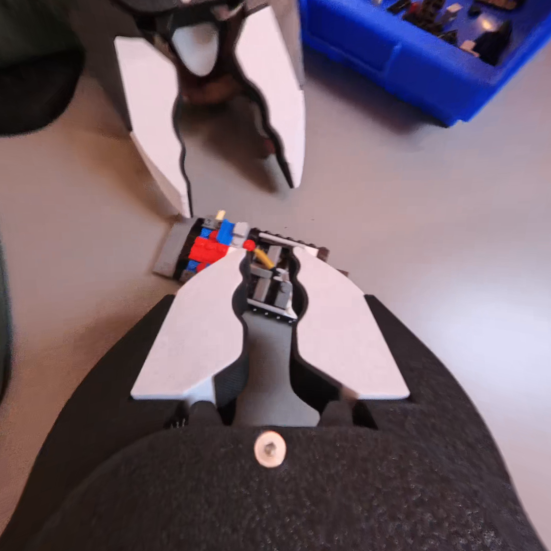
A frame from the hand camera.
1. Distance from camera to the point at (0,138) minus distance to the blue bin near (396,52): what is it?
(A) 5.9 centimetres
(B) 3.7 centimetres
(A)
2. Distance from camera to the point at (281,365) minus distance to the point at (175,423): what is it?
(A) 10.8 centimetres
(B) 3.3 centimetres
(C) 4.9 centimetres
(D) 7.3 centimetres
(A)
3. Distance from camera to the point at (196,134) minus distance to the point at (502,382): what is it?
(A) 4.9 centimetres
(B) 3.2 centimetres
(A)
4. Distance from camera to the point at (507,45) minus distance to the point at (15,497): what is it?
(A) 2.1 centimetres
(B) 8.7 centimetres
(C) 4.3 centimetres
(C)
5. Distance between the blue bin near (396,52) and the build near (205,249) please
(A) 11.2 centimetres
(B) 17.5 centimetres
(B)
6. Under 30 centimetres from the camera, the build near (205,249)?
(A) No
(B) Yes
(B)
